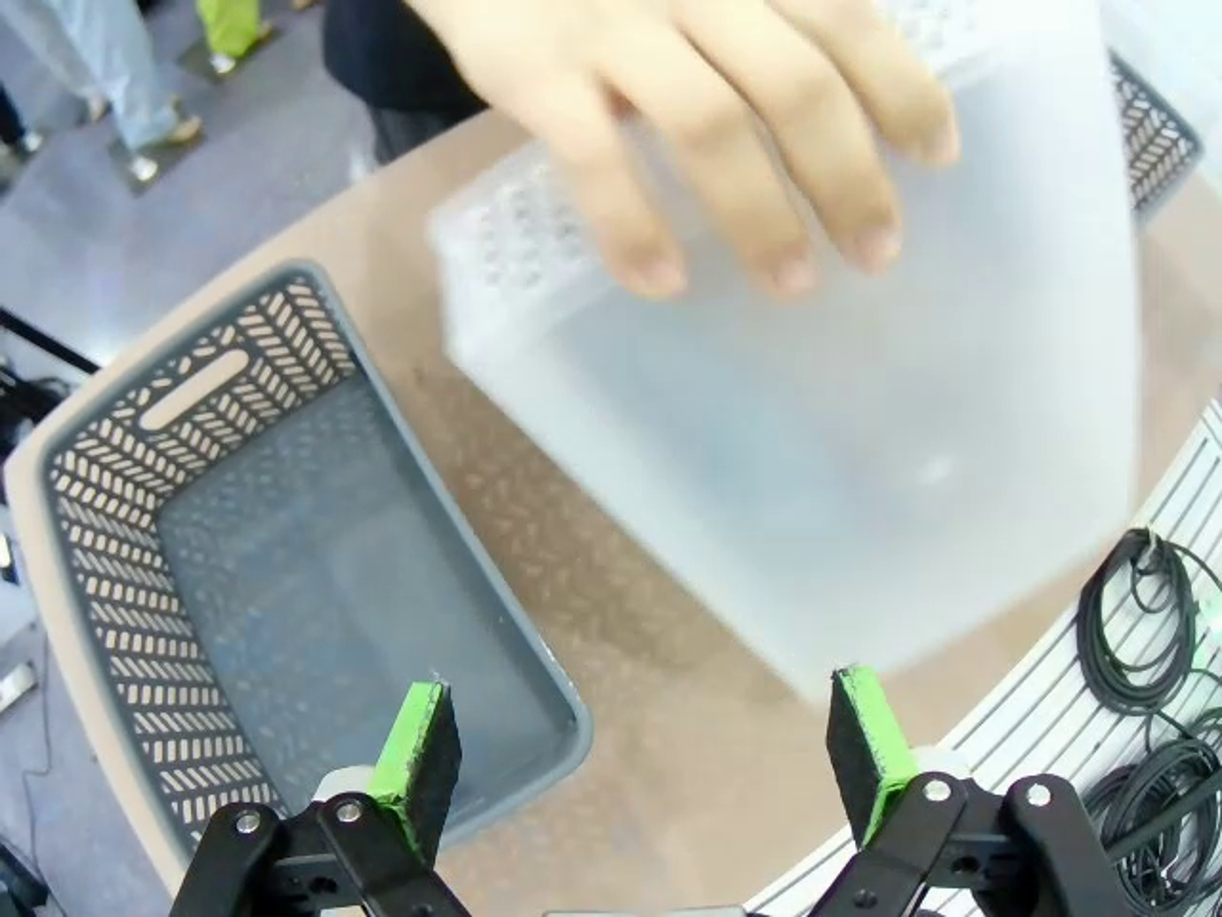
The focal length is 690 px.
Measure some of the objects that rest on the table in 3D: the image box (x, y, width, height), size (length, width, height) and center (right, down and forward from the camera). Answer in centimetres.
gray plastic basket: [42, 266, 550, 584], [32.2, 21.9, 11.4], [-18.6, 7.8, 36.2] cm

